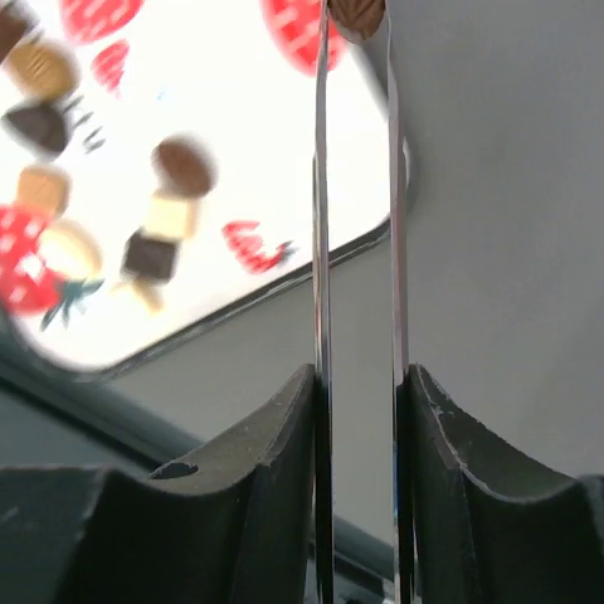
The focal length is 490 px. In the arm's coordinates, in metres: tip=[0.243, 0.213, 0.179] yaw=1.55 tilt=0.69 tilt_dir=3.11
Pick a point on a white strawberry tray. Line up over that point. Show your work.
White strawberry tray: pixel (215, 72)
Where the gripper would land: (363, 292)
Offset right in the image ≈ -0.085 m
Offset up in the image ≈ 0.127 m
Image right, in the arm's axes = (cos(yaw), sin(yaw)) = (cos(1.55), sin(1.55)) = (0.021, 1.000)
Image up, in the arm's axes = (-sin(yaw), cos(yaw)) = (-1.000, 0.021)
Move = offset right × image right + offset up × image up = -0.085 × (0.021, 1.000) + 0.127 × (-1.000, 0.021) = (-0.129, -0.082) m
Target = tip + move = (0.243, 0.213) + (-0.129, -0.082) = (0.114, 0.131) m
Length of the move = √((-0.129)² + (-0.082)²) = 0.153 m
Lined up already (within 0.02 m)? 0.153 ≥ 0.02, so no
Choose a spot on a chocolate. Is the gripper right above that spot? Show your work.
Chocolate: pixel (151, 257)
Where the gripper would land: (363, 292)
Offset right in the image ≈ -0.126 m
Offset up in the image ≈ 0.021 m
Image right, in the arm's axes = (cos(yaw), sin(yaw)) = (cos(1.55), sin(1.55)) = (0.021, 1.000)
Image up, in the arm's axes = (-sin(yaw), cos(yaw)) = (-1.000, 0.021)
Move = offset right × image right + offset up × image up = -0.126 × (0.021, 1.000) + 0.021 × (-1.000, 0.021) = (-0.024, -0.126) m
Target = tip + move = (0.243, 0.213) + (-0.024, -0.126) = (0.219, 0.087) m
Length of the move = √((-0.024)² + (-0.126)²) = 0.128 m
Lined up (within 0.02 m)? 0.128 ≥ 0.02, so no
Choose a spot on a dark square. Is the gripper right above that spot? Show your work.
Dark square: pixel (0, 30)
Where the gripper would land: (363, 292)
Offset right in the image ≈ -0.197 m
Offset up in the image ≈ 0.144 m
Image right, in the arm's axes = (cos(yaw), sin(yaw)) = (cos(1.55), sin(1.55)) = (0.021, 1.000)
Image up, in the arm's axes = (-sin(yaw), cos(yaw)) = (-1.000, 0.021)
Move = offset right × image right + offset up × image up = -0.197 × (0.021, 1.000) + 0.144 × (-1.000, 0.021) = (-0.148, -0.194) m
Target = tip + move = (0.243, 0.213) + (-0.148, -0.194) = (0.095, 0.019) m
Length of the move = √((-0.148)² + (-0.194)²) = 0.244 m
Lined up (within 0.02 m)? 0.244 ≥ 0.02, so no
